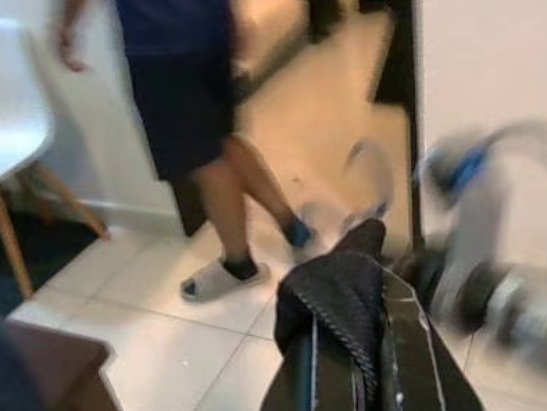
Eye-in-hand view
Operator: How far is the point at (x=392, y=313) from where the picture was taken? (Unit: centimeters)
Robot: roughly 8.6 centimeters
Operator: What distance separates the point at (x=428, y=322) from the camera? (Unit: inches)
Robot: roughly 3.5 inches
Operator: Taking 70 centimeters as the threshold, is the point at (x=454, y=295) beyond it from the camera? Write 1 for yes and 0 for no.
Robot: 0
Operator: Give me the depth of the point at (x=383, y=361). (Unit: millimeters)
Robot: roughly 77 millimeters
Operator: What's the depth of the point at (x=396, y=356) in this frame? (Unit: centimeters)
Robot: roughly 7.7 centimeters
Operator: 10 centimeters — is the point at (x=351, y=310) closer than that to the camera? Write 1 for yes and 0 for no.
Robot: 1
